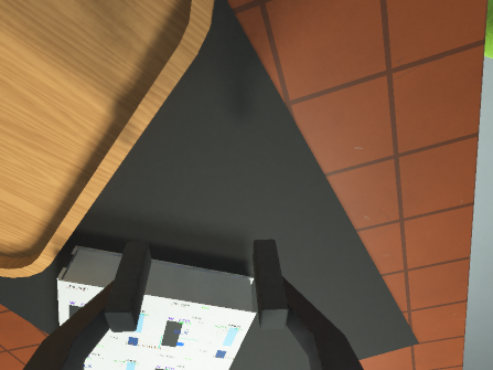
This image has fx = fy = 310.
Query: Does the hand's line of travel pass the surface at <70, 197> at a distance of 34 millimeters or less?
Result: No.
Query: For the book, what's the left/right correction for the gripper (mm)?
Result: To be in line with the book, the fingertips should slide 24 millimeters to the left.
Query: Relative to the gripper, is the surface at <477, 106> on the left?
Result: No.
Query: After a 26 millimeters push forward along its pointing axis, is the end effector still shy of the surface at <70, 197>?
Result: Yes.
